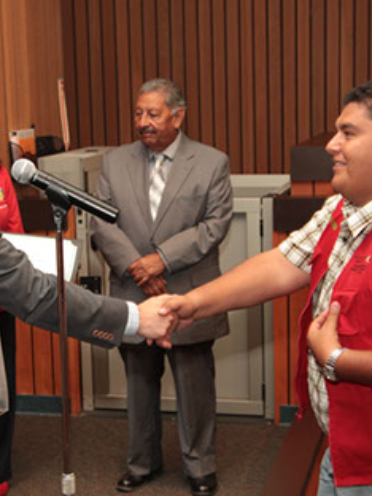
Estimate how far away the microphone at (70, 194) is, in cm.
209.8
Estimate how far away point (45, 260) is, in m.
2.467
